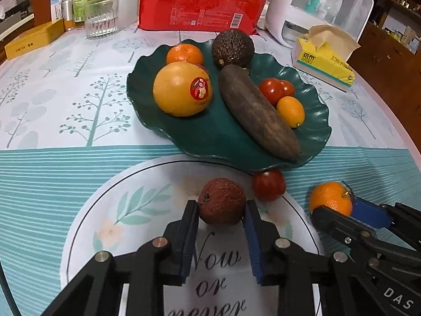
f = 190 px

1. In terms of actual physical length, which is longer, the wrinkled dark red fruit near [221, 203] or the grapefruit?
The grapefruit
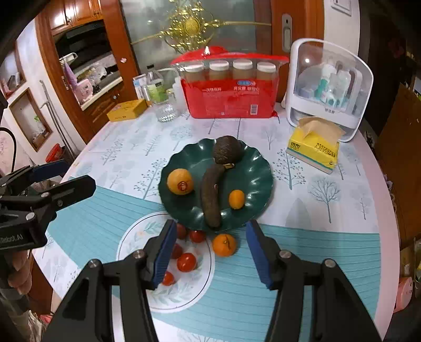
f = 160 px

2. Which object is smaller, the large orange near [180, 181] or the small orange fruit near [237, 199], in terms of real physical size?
The small orange fruit
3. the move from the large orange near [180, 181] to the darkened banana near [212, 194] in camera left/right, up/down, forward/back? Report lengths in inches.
2.4 in right, 0.9 in down, 0.5 in back
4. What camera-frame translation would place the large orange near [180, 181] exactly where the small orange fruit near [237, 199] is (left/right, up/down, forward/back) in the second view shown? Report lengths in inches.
4.2 in right, 1.3 in down, 0.6 in back
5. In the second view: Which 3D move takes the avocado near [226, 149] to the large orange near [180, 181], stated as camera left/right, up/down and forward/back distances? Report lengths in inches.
3.7 in left, 2.7 in down, 1.5 in back
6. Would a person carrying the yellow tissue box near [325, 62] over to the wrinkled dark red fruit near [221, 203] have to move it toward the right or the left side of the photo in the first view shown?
Left
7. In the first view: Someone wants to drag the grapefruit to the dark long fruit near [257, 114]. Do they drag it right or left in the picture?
Right
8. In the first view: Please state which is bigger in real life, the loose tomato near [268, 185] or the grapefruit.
The grapefruit
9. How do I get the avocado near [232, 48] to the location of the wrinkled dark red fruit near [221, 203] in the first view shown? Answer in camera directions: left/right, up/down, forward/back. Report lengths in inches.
0.7 in left, 6.6 in down, 4.4 in back
